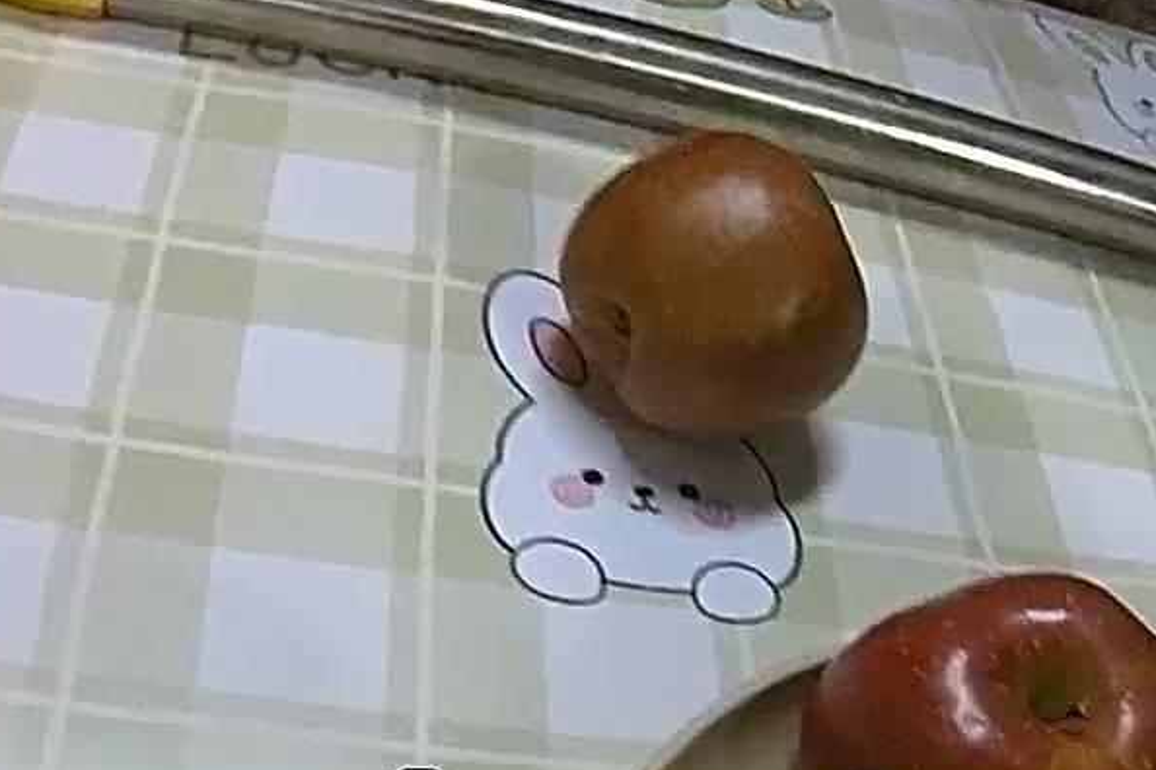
Input: Viewed from the camera, which direction does the small brown fruit at pixel (711, 265) move if it trades places with the red apple: right or left?
Output: right
Input: In a frame centered on the small brown fruit at pixel (711, 265) with image x pointing right, is the x coordinate of the red apple positive or negative?
Output: positive
